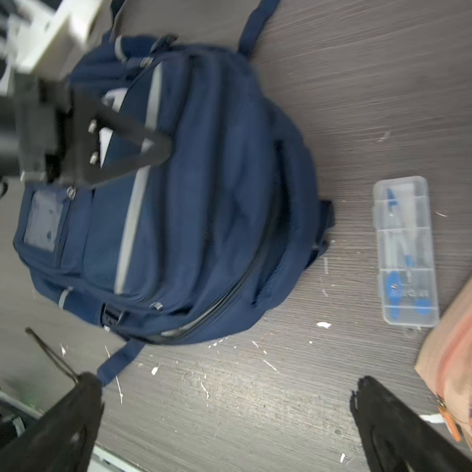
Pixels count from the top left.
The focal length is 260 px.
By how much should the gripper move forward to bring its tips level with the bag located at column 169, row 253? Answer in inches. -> About 4.7 inches
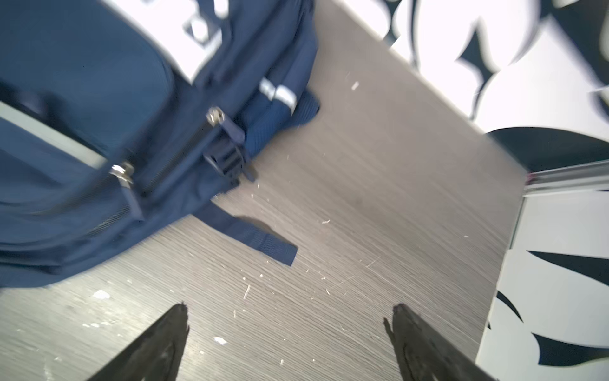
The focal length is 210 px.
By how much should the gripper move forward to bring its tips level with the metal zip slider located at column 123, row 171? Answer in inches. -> About 4.9 inches
